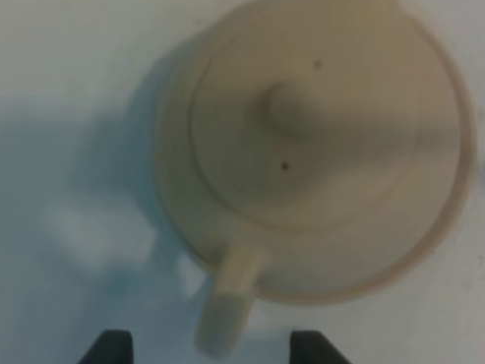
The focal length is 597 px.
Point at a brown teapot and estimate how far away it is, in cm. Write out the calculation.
Location: (319, 131)
Opposite edges: (164, 210), (460, 79)
Size in pixels = sqrt((460 - 164)**2 + (210 - 79)**2) = 324 px
Real size ~ 11.5 cm
Distance from the camera = focal length * real size / size in pixels = 597 * 11.5 / 324 = 21.2 cm
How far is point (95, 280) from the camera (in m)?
0.235
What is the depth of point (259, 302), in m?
0.224
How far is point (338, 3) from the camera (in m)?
0.215
